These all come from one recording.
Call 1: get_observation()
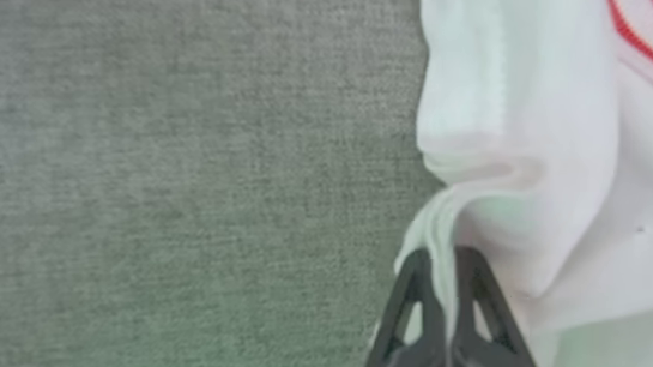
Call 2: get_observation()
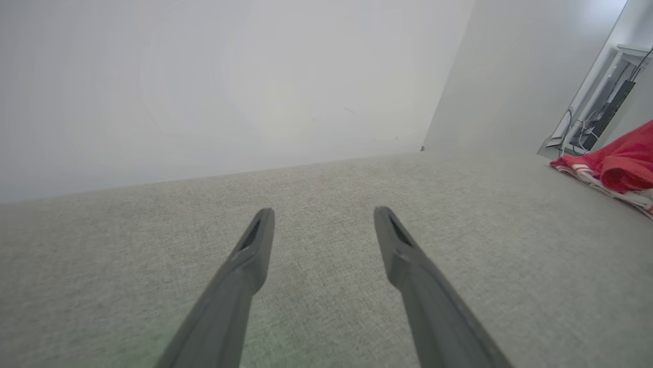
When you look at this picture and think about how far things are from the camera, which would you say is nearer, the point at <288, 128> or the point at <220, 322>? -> The point at <220, 322>
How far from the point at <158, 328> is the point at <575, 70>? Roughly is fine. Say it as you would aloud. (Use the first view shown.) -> Ninety millimetres
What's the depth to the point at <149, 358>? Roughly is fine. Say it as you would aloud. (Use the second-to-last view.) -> One hundred nineteen millimetres
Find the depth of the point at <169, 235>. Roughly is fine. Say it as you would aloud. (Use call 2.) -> One hundred sixty-three millimetres
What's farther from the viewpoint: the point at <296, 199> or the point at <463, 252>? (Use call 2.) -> The point at <296, 199>
